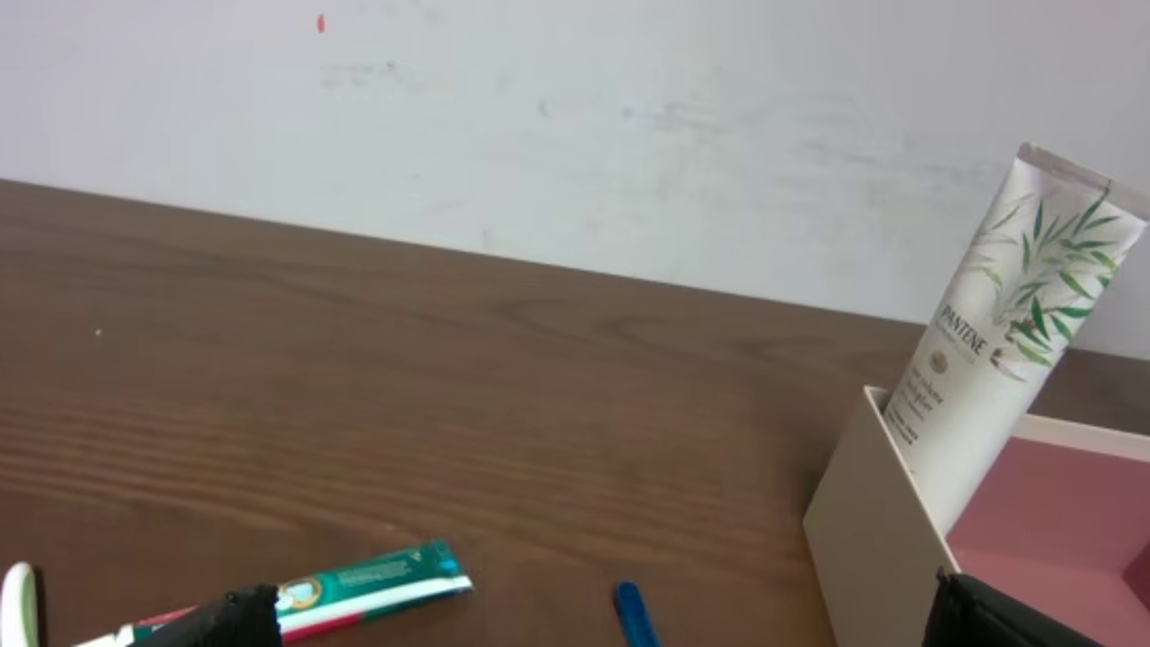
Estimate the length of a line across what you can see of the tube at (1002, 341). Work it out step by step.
Real size ≈ 4.7 cm
Opposite edges: (938, 307), (1051, 368)
Size in pixels = √((1051 - 938)² + (368 - 307)²) = 128 px
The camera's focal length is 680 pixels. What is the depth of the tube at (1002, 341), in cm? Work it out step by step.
Depth = focal length · real size / size in pixels = 680 · 4.7 / 128 = 25.0 cm
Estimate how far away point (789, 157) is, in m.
0.559
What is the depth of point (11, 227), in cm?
49.4
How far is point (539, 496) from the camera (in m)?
0.354
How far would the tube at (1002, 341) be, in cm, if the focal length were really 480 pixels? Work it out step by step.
Depth = focal length · real size / size in pixels = 480 · 4.7 / 128 = 17.6 cm
